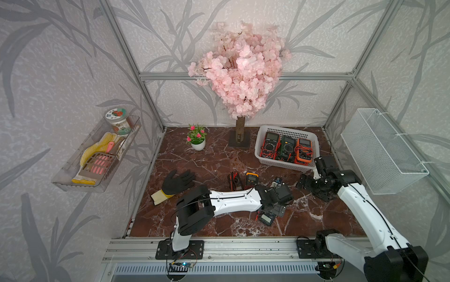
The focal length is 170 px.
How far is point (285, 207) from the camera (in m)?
0.734
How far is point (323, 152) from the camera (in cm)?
108.8
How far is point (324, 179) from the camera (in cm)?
58.5
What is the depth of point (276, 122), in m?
1.246
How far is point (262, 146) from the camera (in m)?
1.019
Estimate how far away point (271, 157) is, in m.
0.977
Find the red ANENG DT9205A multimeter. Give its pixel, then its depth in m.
(270, 148), 1.001 m
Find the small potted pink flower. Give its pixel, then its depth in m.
(196, 134), 1.008 m
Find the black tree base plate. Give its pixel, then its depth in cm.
(246, 142), 115.5 cm
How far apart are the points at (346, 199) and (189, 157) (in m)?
0.842
